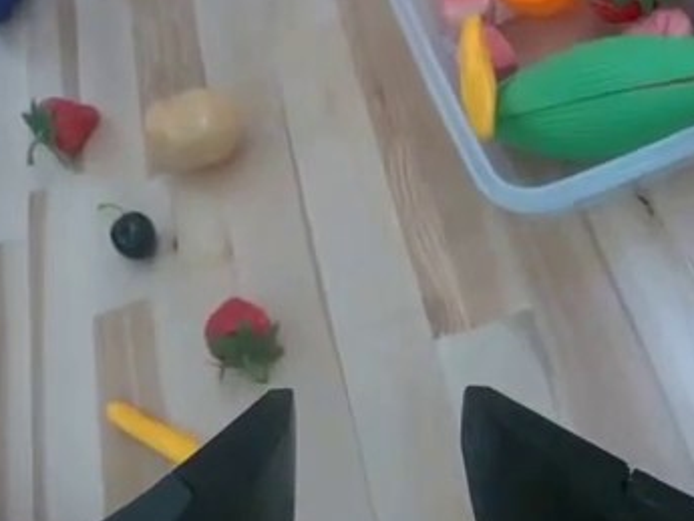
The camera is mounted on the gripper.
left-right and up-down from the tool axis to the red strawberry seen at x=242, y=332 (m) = left: 0.05; down: 0.06
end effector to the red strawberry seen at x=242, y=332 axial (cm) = 17
